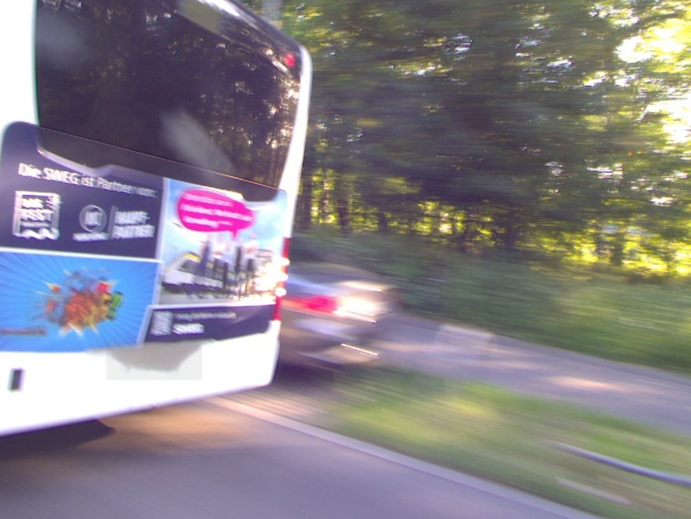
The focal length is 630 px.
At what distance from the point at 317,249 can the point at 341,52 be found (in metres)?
1.21

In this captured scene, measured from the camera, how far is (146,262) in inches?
106

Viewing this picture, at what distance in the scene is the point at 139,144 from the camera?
258cm

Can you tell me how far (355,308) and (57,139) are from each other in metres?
4.04

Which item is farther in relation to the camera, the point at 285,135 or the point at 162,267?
the point at 285,135

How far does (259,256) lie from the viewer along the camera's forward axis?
11.3 feet

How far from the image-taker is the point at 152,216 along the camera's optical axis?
2.71 metres

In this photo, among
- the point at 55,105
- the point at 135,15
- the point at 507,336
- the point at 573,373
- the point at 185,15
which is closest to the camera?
the point at 55,105

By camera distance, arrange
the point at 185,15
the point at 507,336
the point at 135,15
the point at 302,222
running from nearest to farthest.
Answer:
the point at 135,15 → the point at 185,15 → the point at 302,222 → the point at 507,336

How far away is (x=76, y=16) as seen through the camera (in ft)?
7.66

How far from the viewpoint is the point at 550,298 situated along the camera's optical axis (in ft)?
32.4

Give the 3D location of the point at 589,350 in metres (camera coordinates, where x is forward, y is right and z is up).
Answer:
(8.94, 3.41, -1.21)

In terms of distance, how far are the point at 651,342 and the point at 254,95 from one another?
298 inches

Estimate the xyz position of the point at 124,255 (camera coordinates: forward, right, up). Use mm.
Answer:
(2593, -910, 20)

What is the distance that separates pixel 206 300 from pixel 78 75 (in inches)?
46.8

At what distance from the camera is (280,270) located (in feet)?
12.0

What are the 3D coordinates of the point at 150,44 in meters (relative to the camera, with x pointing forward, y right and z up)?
(2.54, -0.80, 0.85)

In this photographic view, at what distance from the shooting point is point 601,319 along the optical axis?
9.46 meters

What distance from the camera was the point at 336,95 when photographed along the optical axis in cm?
391

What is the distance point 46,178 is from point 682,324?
9.14 m

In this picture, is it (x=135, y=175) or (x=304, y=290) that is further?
(x=304, y=290)

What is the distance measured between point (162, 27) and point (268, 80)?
72 centimetres

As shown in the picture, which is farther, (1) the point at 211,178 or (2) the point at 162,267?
(1) the point at 211,178
